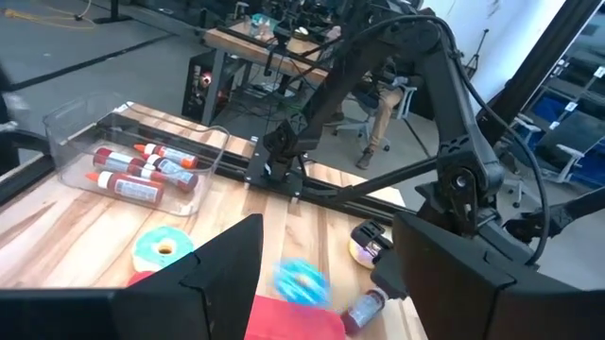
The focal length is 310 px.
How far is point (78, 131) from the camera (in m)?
0.528
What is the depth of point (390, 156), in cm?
322.7
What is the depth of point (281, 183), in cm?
65.8
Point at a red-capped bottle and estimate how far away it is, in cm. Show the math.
Pixel: (135, 188)
Endpoints: (86, 175), (163, 195)
Apparent size = sqrt((163 - 86)**2 + (195 - 175)**2) = 80 px
Actual size ~ 12.4 cm
Depth = focal length * actual size / apparent size = 310 * 12.4 / 80 = 48.0 cm
